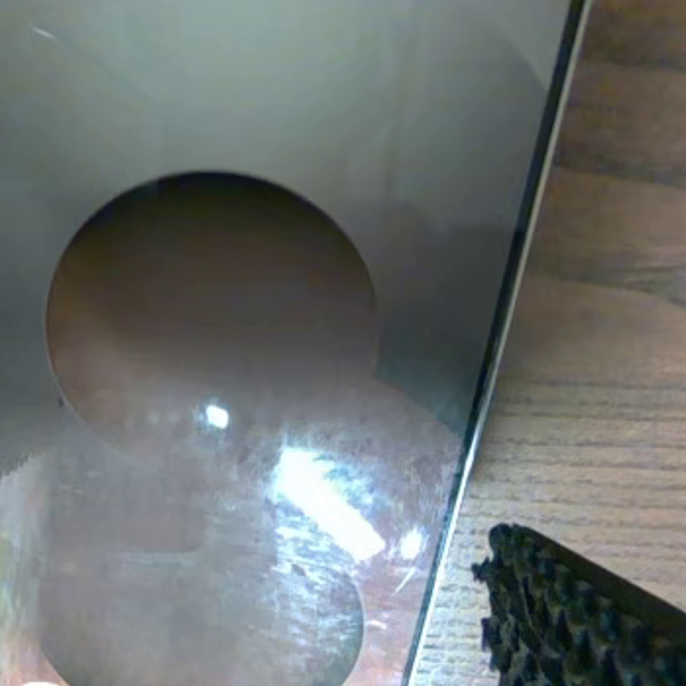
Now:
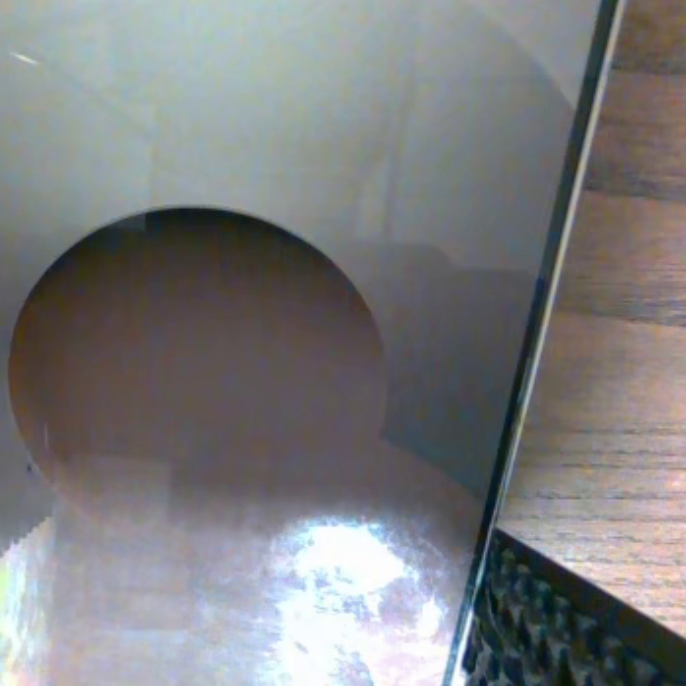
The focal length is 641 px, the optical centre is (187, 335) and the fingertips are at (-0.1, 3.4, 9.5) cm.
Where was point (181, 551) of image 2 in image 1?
[193, 479]
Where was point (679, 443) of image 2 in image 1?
[635, 395]
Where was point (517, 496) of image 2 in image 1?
[491, 441]
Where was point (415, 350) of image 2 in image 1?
[404, 299]
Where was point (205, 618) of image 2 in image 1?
[212, 542]
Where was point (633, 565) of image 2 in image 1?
[593, 506]
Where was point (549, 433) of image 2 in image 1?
[521, 384]
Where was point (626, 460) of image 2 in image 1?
[587, 411]
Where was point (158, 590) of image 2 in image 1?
[170, 516]
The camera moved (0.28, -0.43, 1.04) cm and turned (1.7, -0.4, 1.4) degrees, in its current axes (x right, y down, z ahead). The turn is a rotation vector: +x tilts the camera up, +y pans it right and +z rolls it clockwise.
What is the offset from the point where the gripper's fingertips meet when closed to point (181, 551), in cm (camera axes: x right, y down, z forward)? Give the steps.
In image 1: (193, 479)
Lens distortion: small
Without the rotation = (193, 479) rotated by (-1.7, 0.4, -1.4) degrees = (201, 499)
Parallax in y = 499 − 551 = -52 px
Pixels from centre = 499 − 335 = 164 px
Depth = (focal length × move down − pixels from centre × move ahead) ÷ parallax = (641 × (-0.43) − 164 × 1.04) ÷ (-52) = (-275.63 − 170.56) ÷ (-52) = -446.19 ÷ (-52) = 8.6 cm
Right of the camera = (x − centre x) × depth ÷ focal length = (181 − 187) × 8.6 ÷ 641 = -0.1 cm
Down from the camera = (y − centre y) × depth ÷ focal length = (551 − 335) × 8.6 ÷ 641 = 2.9 cm
Offset = (right, down, depth) − fingertips = (-0.1, 2.9, 8.6) − (-0.1, 3.4, 9.5) = (0.0, -0.5, -0.9) cm
Would the fingertips close on that exact spot? yes
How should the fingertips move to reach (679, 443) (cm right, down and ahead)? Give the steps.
In image 1: (635, 395)
Lens distortion: small
Without the rotation = (635, 395) rotated by (-1.7, 0.4, -1.4) degrees = (645, 403)
Parallax in y = 403 − 443 = -40 px
Pixels from centre = 403 − 335 = 68 px
Depth = (focal length × move down − pixels from centre × move ahead) ÷ parallax = (641 × (-0.43) − 68 × 1.04) ÷ (-40) = (-275.63 − 70.72) ÷ (-40) = -346.35 ÷ (-40) = 8.7 cm
Right of the camera = (x − centre x) × depth ÷ focal length = (679 − 187) × 8.7 ÷ 641 = 6.7 cm
Down from the camera = (y − centre y) × depth ÷ focal length = (443 − 335) × 8.7 ÷ 641 = 1.5 cm
Offset = (right, down, depth) − fingertips = (6.7, 1.5, 8.7) − (-0.1, 3.4, 9.5) = (6.8, -1.9, -0.8) cm
Would the fingertips close on that exact spot? no
